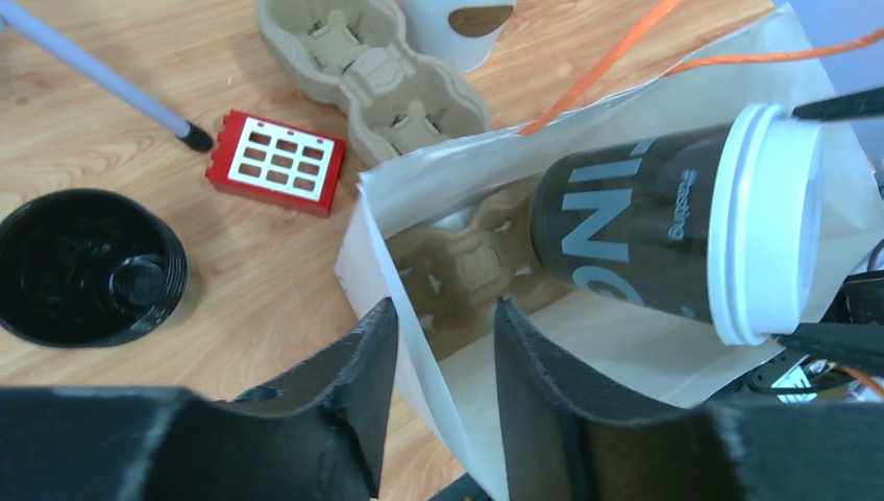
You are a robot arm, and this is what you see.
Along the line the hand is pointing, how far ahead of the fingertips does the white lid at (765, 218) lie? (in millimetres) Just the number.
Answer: 12
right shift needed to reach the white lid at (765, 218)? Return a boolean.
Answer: True
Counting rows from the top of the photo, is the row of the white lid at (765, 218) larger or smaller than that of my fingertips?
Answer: Smaller
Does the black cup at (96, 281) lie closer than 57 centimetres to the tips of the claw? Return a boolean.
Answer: True
